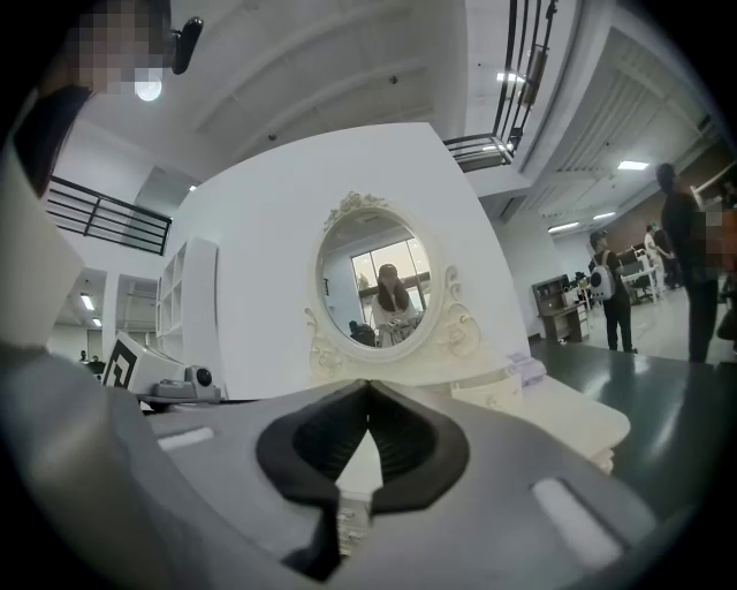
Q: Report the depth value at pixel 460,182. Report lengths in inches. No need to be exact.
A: 25 in.
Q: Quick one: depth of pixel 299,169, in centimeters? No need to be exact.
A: 92 cm.
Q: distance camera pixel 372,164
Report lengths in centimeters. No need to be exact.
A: 76 cm.
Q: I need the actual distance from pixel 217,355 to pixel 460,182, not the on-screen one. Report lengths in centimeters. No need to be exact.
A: 176 cm.
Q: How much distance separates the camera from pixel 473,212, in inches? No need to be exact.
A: 24 in.
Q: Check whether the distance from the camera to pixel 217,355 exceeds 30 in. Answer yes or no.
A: Yes.
